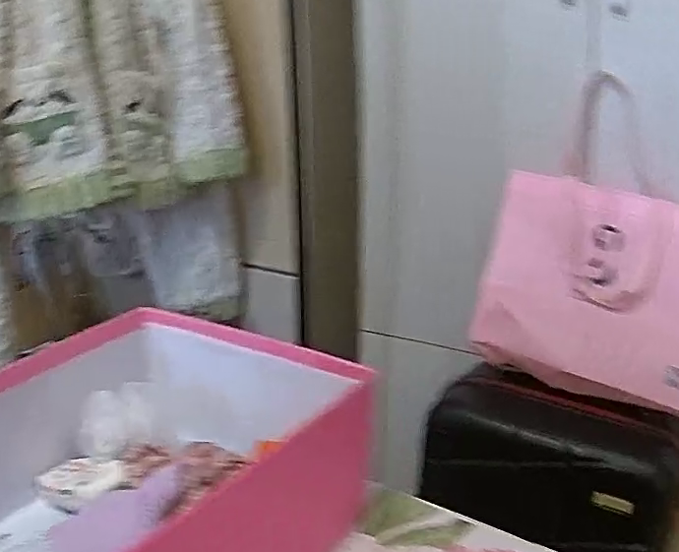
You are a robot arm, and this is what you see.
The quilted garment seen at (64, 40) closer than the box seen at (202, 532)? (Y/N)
N.
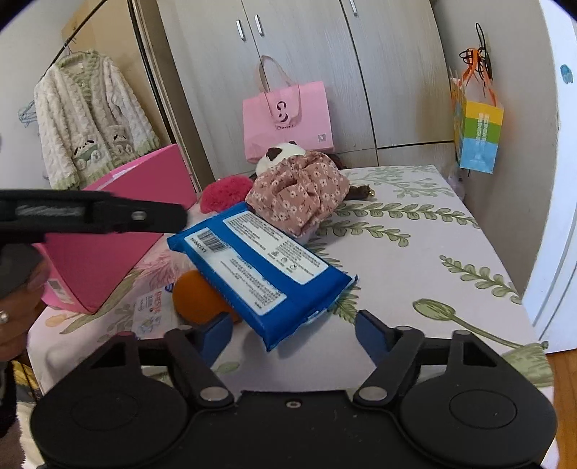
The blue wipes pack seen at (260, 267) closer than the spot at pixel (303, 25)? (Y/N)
Y.
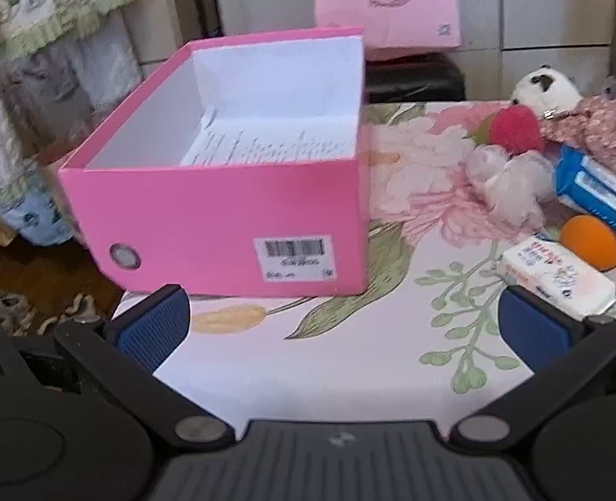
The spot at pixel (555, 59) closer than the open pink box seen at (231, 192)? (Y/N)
N.
